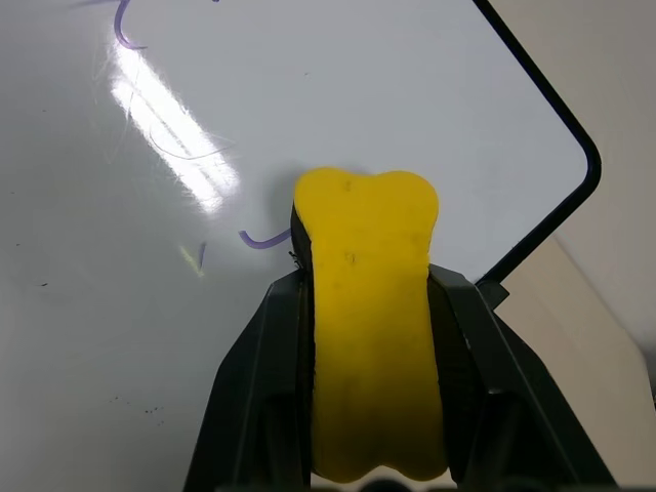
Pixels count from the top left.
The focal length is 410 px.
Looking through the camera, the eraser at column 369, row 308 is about 0.08m away.
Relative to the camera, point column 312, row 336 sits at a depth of 0.08m.
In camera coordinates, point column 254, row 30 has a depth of 0.11m.
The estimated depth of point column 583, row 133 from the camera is 0.13m.
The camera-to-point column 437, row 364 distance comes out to 0.08m.
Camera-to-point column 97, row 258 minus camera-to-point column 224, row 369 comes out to 0.03m.
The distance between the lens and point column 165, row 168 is 0.10m.
